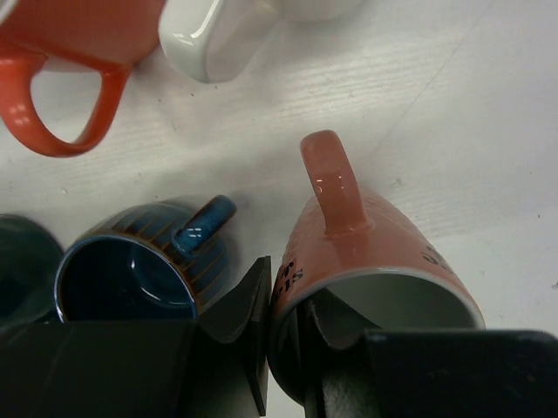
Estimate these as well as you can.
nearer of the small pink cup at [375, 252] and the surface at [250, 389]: surface at [250, 389]
